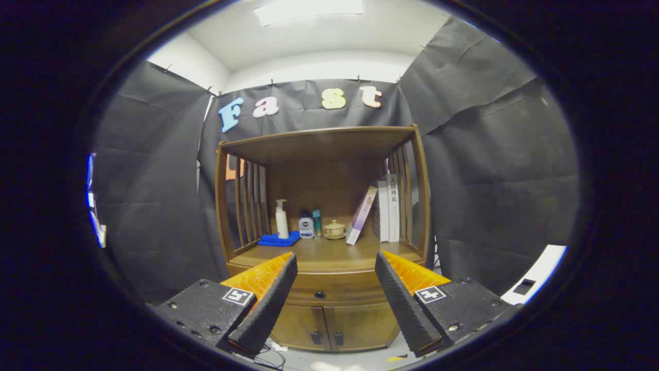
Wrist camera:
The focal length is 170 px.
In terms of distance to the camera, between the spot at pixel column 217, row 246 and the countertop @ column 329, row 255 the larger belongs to the spot at pixel column 217, row 246.
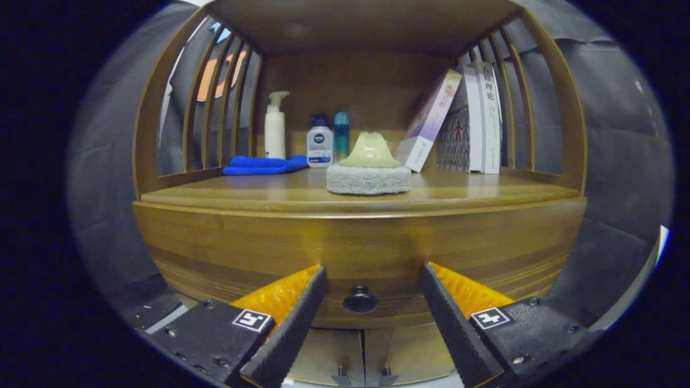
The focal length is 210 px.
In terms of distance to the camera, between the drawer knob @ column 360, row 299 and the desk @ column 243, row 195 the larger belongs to the desk.
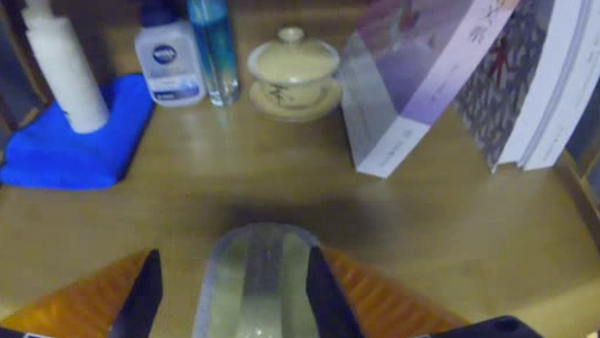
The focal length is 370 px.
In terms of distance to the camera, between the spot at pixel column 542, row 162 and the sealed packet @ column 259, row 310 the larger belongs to the spot at pixel column 542, row 162.
